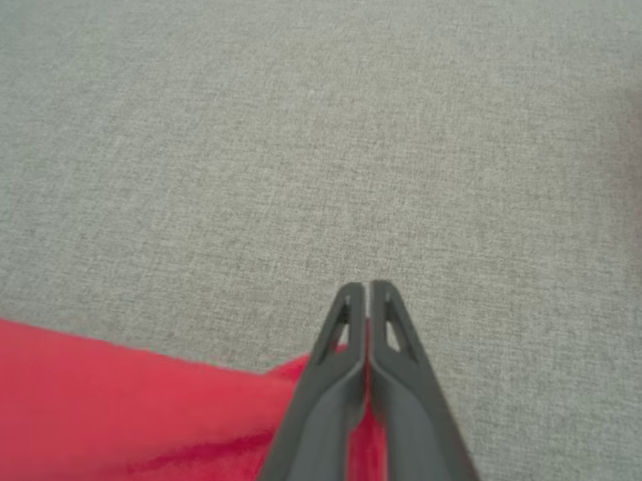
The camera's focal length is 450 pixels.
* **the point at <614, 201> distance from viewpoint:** 18.0 centimeters
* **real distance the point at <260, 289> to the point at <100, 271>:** 6.9 centimeters
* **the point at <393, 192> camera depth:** 19.4 centimeters
